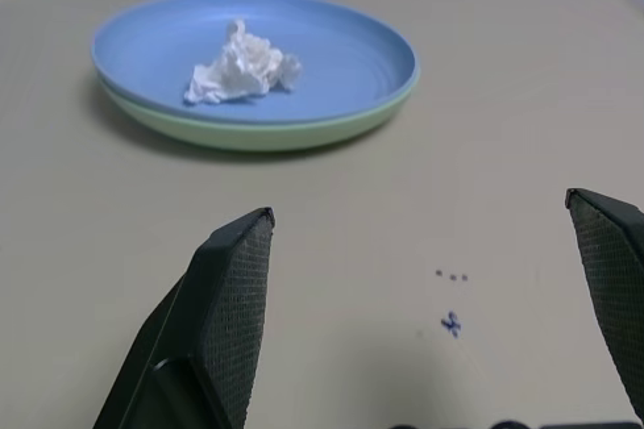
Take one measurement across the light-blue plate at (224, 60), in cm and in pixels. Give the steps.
Real size: about 19.6 cm
Edges: (94, 60), (416, 60)
Size in the image = 416 - 94 = 322 px
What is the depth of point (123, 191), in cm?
25.5
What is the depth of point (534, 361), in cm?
20.1
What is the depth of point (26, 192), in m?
0.245
